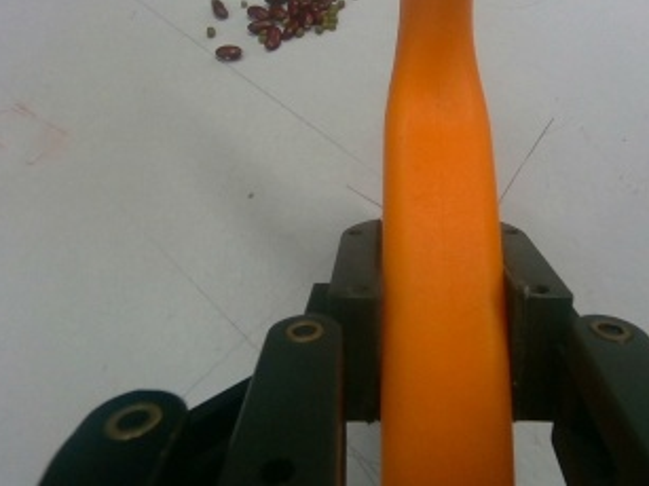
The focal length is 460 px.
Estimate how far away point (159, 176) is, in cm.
22.0
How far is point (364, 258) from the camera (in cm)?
9.1
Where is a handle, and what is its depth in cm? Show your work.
Pixel: (438, 191)
Edges: (383, 234), (500, 231)
Span in the image = sqrt((500 - 383)^2 + (234 - 231)^2) = 117 px
Actual span: about 2.2 cm
Distance = focal length * actual span / span in the image = 460 * 2.2 / 117 = 8.6 cm
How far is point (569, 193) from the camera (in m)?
0.21
